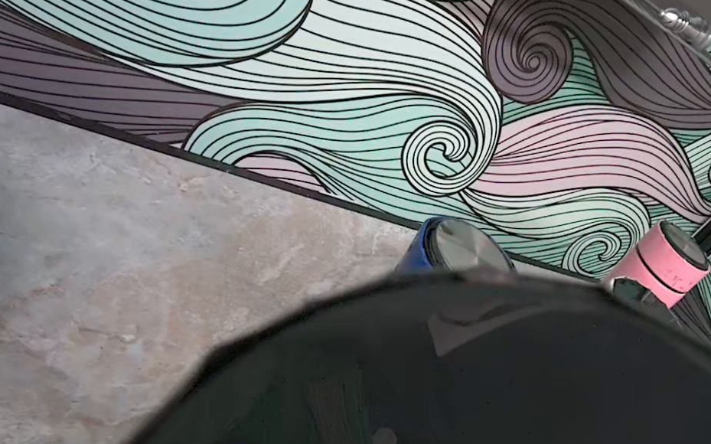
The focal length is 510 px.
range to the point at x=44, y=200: 48.2 cm
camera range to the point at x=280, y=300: 49.8 cm
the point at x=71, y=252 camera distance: 45.6 cm
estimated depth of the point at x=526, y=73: 59.8 cm
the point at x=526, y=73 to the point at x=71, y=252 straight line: 47.4 cm
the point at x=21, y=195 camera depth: 47.8 cm
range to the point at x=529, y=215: 73.2 cm
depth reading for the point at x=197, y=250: 50.5 cm
